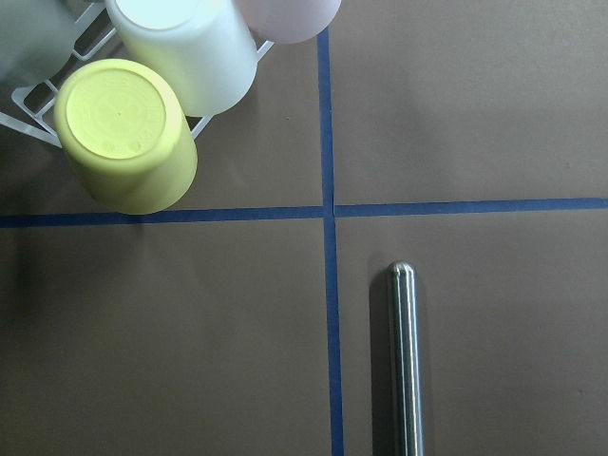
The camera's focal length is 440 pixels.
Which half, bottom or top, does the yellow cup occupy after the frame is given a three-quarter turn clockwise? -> bottom
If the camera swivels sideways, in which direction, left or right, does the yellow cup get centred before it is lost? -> left
